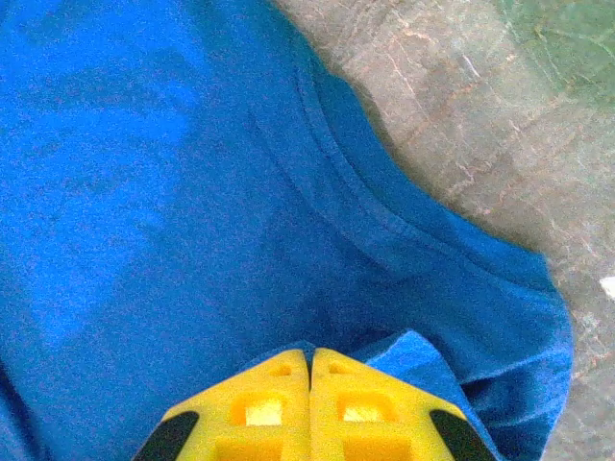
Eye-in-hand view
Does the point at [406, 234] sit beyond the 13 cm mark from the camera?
Yes.
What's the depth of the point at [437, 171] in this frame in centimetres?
17.3 cm.
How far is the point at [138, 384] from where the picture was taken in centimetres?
30.3 cm.
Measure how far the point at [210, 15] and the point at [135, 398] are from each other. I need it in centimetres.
29.5 cm.
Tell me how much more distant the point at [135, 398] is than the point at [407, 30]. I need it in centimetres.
15.4 cm.
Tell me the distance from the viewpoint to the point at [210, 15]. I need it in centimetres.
17.3 cm.
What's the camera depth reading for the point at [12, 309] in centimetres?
33.3 cm.
